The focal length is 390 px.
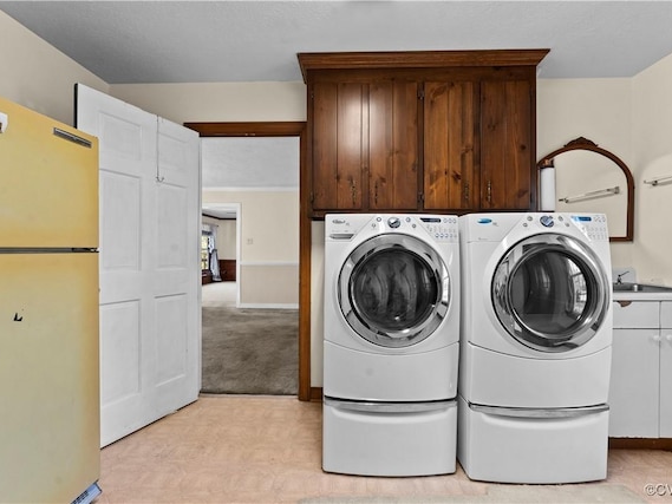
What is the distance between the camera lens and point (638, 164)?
271cm

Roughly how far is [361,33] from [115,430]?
8.74 ft

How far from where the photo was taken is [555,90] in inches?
110

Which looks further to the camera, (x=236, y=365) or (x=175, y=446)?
(x=236, y=365)

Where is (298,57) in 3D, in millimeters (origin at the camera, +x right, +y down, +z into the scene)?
(-237, -1229, 2454)

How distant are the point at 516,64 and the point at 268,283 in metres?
5.90

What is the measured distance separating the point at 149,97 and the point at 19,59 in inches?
34.5

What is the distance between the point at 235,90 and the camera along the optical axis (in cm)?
292

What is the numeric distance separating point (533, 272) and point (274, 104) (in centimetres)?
213

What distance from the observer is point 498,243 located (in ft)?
5.96

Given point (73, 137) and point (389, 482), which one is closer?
point (73, 137)

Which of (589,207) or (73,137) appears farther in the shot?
(589,207)

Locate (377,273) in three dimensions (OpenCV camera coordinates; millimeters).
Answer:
(203, 104, 1899)

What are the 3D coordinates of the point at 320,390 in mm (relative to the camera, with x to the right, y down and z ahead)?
(-112, 1021, 2875)

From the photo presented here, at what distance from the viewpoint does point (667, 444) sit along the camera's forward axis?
6.86ft

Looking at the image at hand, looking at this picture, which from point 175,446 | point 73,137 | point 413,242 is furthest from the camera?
point 175,446

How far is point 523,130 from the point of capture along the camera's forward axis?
242 centimetres

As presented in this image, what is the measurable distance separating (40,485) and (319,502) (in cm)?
106

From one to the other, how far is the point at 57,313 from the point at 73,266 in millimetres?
188

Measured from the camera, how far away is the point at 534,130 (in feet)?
7.95

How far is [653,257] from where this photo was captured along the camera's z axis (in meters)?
2.57

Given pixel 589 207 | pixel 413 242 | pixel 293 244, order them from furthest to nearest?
pixel 293 244, pixel 589 207, pixel 413 242

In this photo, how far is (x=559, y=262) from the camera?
1.83 meters
